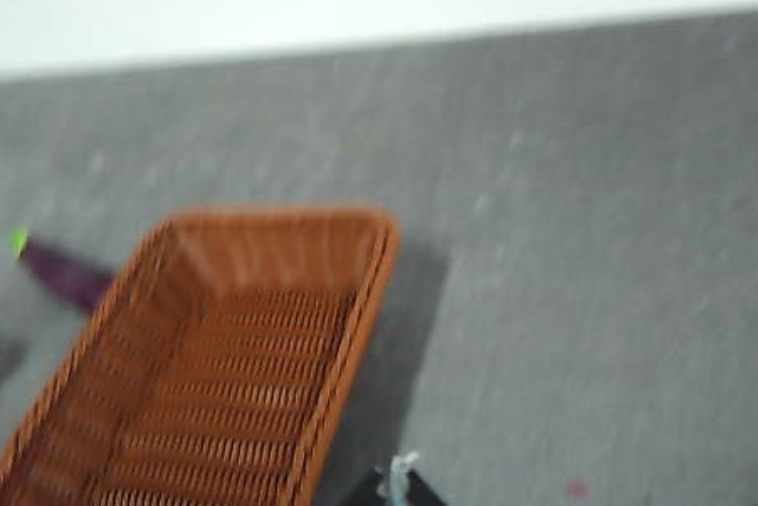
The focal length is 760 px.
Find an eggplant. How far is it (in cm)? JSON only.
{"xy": [76, 281], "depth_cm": 57.1}
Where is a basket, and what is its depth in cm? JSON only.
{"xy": [150, 484], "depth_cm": 45.8}
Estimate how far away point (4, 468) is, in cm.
40.9
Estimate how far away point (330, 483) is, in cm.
44.3
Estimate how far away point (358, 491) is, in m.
0.117
